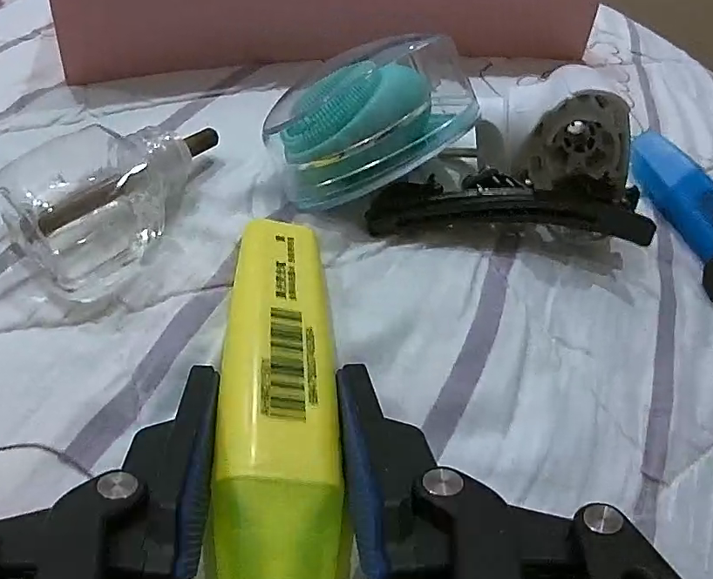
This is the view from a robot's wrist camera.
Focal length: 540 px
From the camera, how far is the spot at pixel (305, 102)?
6 inches
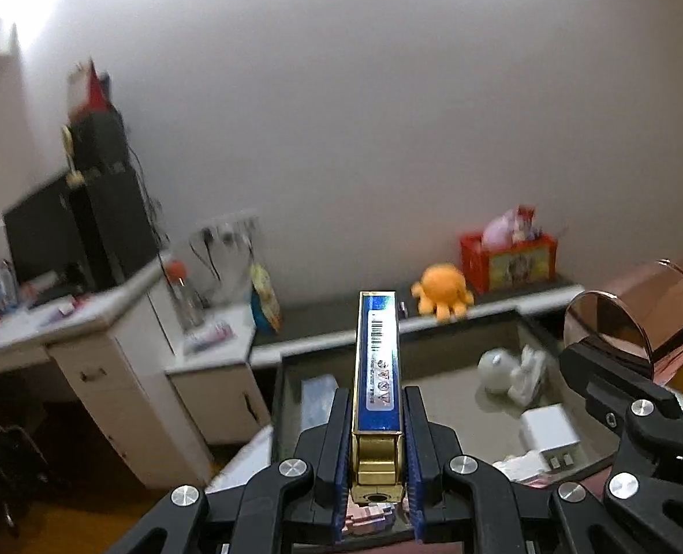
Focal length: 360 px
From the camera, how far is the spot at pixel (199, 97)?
43 inches
